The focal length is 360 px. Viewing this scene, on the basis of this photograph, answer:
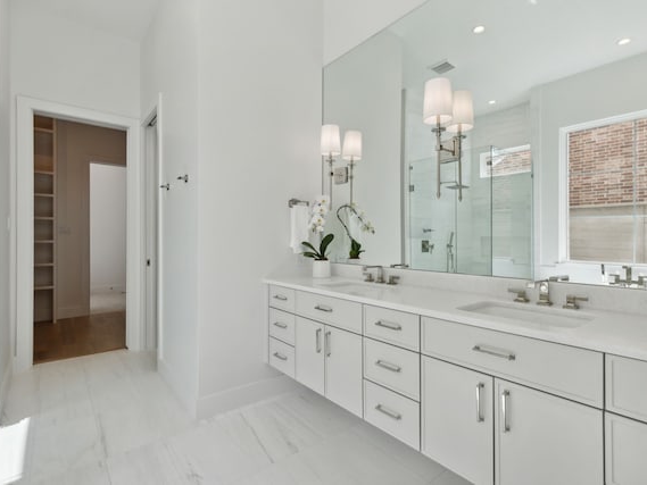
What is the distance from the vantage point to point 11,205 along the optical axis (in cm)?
292

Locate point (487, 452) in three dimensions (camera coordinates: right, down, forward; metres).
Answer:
(0.56, 0.72, 1.21)

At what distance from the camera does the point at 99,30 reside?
3.35m

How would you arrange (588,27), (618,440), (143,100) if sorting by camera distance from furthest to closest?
(143,100), (588,27), (618,440)

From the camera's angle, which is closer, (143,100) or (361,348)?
(361,348)

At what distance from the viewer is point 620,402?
0.93 metres

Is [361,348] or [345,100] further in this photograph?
[345,100]

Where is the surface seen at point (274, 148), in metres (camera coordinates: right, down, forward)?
(-0.34, -0.66, 2.51)

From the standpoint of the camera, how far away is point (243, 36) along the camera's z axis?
2363 millimetres

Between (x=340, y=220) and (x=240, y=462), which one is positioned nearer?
(x=240, y=462)

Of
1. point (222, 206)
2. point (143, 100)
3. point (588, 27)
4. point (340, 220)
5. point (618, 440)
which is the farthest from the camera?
point (143, 100)

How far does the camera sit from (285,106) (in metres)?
2.58

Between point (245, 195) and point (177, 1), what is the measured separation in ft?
4.81

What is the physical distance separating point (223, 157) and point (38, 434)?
1922 mm

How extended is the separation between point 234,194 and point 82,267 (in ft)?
12.6

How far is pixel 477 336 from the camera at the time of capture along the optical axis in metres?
1.25

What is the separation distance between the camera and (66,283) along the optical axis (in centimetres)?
484

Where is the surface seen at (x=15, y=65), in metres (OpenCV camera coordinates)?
(-2.54, -1.46, 2.99)

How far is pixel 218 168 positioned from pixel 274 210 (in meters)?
0.47

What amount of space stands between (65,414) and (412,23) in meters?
3.25

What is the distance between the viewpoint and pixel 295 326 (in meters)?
2.21

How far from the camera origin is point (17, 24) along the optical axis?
3.00 m

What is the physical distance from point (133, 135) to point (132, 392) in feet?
7.74
